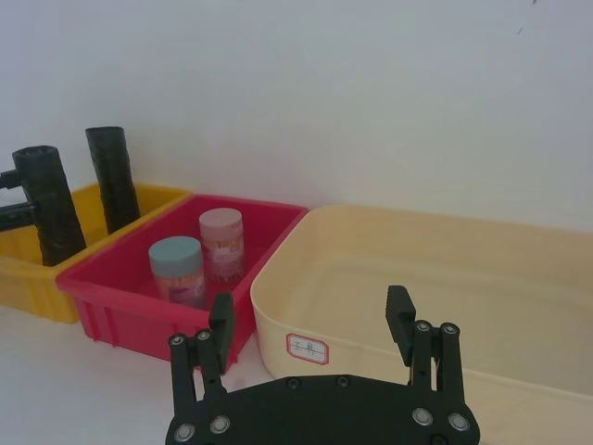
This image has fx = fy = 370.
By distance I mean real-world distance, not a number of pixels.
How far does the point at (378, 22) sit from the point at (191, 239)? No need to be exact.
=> roughly 30 cm
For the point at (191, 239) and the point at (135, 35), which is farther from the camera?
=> The point at (135, 35) is further away.
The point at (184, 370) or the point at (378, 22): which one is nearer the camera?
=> The point at (184, 370) is closest.
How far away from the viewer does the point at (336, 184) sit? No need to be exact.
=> Estimated at 47 cm.
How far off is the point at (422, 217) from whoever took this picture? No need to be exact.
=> 44 cm or so.
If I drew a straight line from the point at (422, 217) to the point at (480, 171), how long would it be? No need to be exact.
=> They're about 8 cm apart.
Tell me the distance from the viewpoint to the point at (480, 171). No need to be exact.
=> Close to 41 cm.
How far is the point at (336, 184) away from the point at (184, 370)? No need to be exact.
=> approx 36 cm
